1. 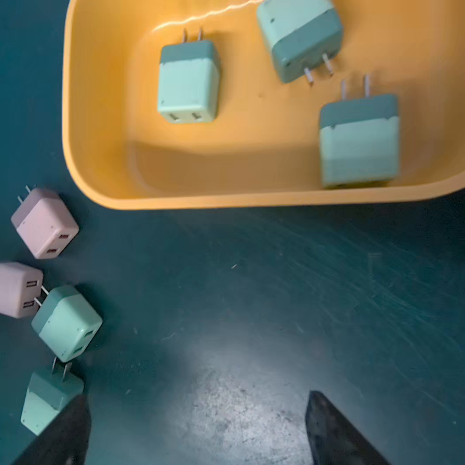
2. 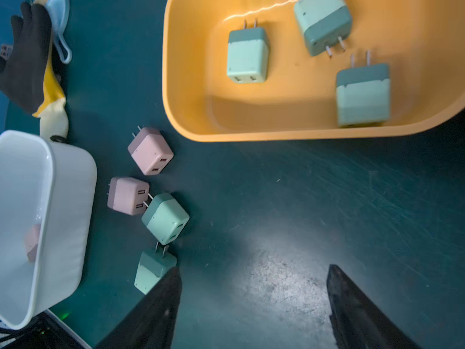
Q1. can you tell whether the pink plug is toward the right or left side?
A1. left

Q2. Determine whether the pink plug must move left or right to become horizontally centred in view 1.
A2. right

